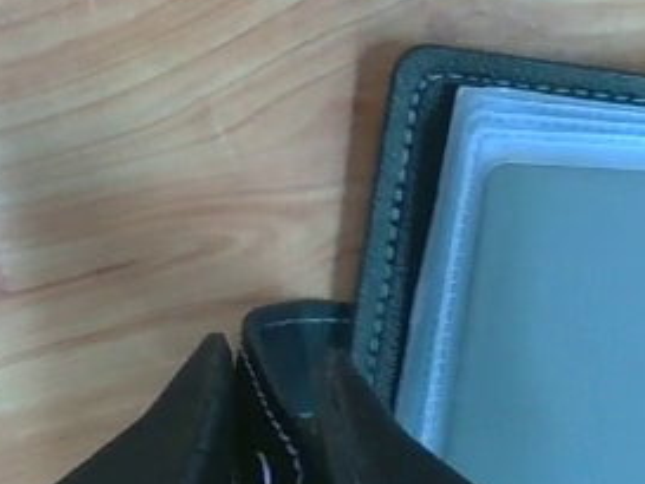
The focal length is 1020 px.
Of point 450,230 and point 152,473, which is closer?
point 152,473

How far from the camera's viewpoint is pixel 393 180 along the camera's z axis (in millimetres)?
148

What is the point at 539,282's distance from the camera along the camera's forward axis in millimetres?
144

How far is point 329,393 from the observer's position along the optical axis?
126 mm

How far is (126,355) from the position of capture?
6.22 inches

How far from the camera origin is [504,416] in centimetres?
15.1

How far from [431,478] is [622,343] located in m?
0.06

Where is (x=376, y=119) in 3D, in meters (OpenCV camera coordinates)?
(0.008, -0.019, 0.156)

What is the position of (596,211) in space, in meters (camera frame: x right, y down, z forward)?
(0.037, -0.004, 0.141)

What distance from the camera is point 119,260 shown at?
0.507ft

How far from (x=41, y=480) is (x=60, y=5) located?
2.90 inches

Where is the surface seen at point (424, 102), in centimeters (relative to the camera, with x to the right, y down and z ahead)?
(1.4, -1.9, 14.1)

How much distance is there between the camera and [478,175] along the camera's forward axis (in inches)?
5.42

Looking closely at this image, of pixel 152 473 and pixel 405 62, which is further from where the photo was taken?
pixel 405 62

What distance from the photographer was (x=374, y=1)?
0.15 meters

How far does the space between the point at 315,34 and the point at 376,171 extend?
0.02 m

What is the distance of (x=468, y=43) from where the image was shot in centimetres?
15.6

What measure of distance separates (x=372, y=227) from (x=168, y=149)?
1.28 inches

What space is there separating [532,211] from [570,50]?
3.3 cm

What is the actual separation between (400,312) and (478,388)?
0.02 meters
